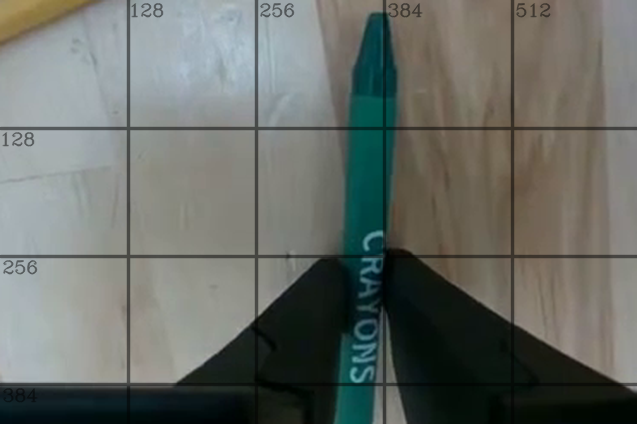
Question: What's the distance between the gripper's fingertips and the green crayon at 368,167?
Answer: 3.6 centimeters

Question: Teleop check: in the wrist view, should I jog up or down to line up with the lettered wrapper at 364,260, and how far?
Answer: 1.5 centimeters up

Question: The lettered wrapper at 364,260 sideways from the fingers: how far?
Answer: 0.3 centimeters left

